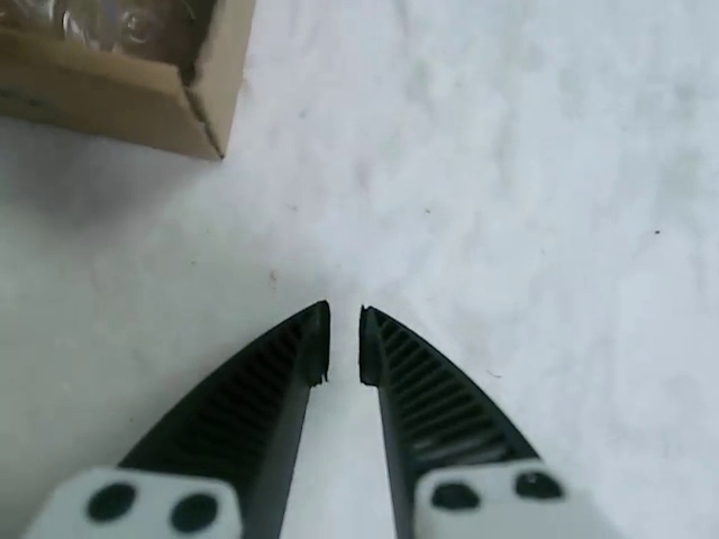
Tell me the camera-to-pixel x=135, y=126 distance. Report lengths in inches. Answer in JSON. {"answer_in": 4.6}
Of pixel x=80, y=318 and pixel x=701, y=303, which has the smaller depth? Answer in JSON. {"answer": "pixel x=80, y=318"}
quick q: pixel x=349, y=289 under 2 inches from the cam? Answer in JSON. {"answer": false}
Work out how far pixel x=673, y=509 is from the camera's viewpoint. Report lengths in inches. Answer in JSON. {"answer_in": 6.1}
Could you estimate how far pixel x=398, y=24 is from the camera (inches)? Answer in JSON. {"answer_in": 5.9}
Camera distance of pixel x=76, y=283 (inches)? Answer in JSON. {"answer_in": 5.4}
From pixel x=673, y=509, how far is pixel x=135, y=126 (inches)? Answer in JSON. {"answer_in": 7.3}
